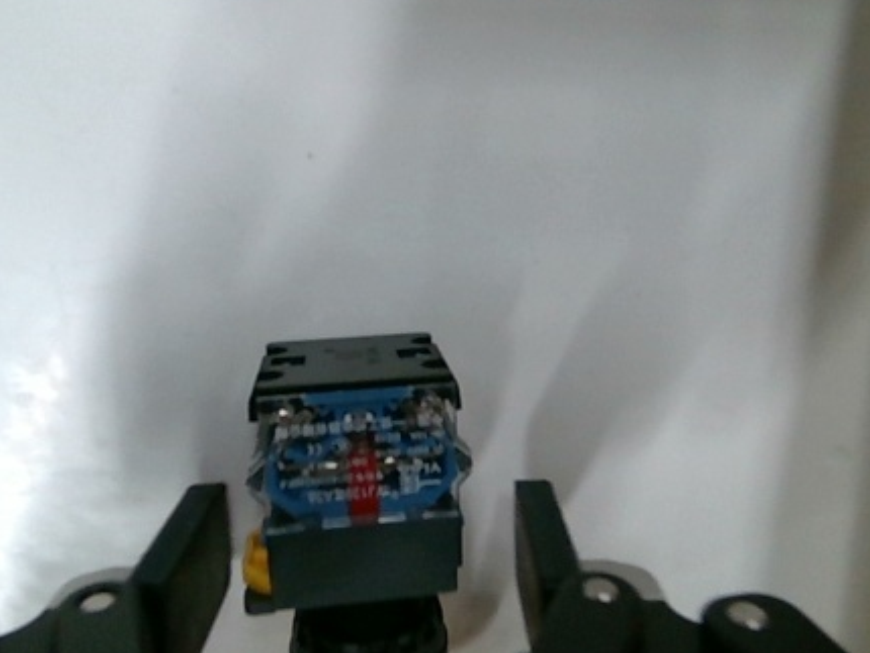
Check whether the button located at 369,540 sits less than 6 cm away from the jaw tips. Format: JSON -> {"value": true}
